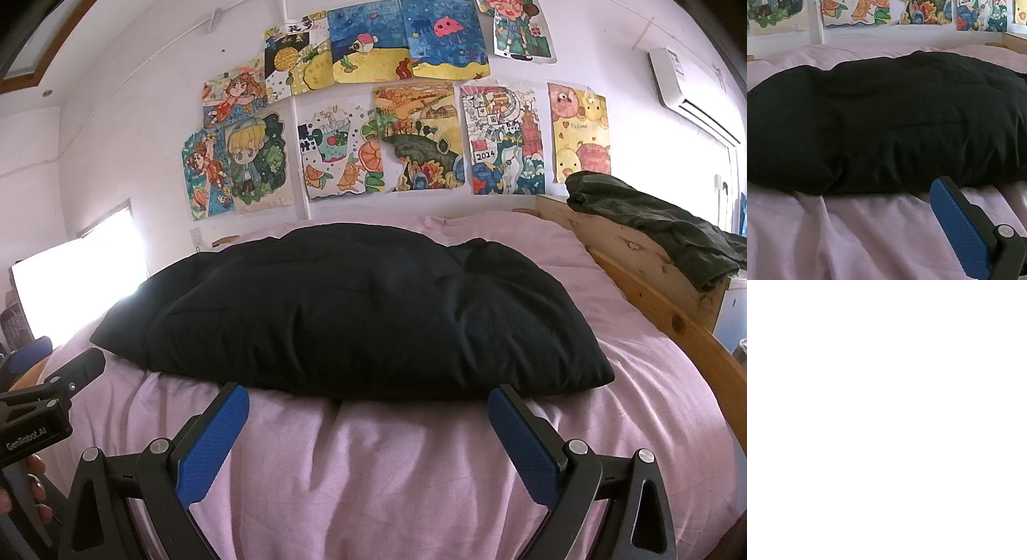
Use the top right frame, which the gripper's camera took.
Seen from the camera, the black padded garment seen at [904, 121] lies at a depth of twenty-two centimetres.
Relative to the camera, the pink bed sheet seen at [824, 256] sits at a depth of eighteen centimetres.
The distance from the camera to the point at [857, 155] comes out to twenty centimetres.
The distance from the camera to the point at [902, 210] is twenty-two centimetres.
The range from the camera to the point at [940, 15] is eighty-six centimetres.
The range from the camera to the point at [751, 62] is sixty-one centimetres.
